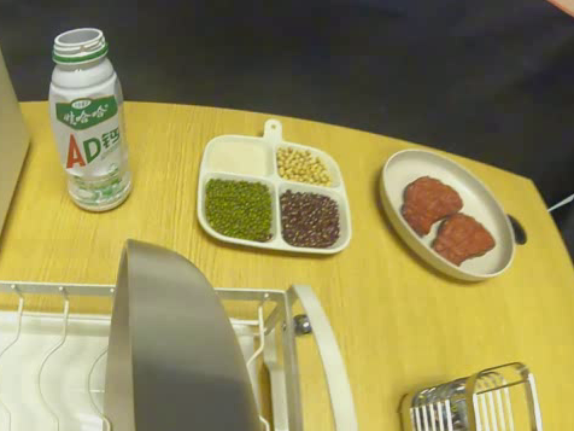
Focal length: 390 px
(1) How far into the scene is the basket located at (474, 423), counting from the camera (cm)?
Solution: 21.2 centimeters
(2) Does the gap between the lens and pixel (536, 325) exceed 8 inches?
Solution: yes
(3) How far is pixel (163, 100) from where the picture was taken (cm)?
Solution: 51.5 centimeters
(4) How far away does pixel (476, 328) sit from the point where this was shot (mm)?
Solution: 379 millimeters
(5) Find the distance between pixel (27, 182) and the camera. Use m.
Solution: 0.337 meters
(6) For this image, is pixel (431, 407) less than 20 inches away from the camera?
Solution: yes
